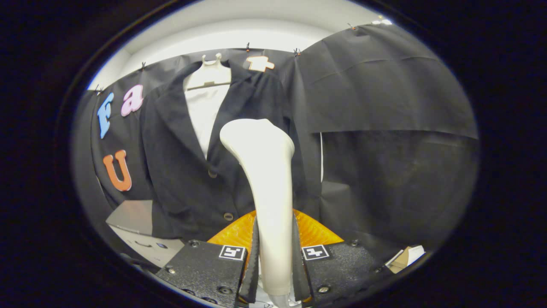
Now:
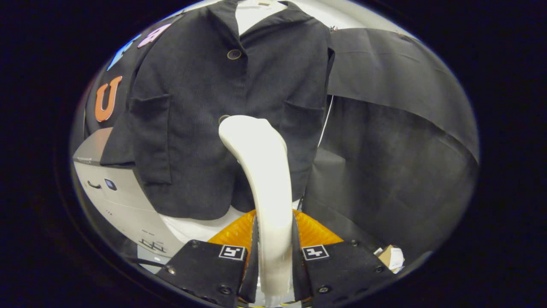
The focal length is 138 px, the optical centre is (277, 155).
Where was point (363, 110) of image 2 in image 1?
[350, 137]
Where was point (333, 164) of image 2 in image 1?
[339, 192]
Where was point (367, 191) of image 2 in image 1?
[375, 208]
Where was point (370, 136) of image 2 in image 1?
[363, 160]
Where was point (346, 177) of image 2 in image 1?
[354, 200]
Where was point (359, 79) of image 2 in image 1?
[336, 109]
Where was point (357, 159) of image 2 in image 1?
[358, 183]
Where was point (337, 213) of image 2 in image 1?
[356, 231]
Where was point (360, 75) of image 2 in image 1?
[334, 103]
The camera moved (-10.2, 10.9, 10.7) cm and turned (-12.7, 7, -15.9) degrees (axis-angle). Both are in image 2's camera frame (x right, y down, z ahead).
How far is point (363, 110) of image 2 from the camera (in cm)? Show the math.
In image 1: (350, 137)
Lens distortion: too large to triangulate
Depth: about 57.9 cm
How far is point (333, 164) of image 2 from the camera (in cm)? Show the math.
In image 1: (339, 192)
Lens distortion: too large to triangulate
Depth: about 80.2 cm
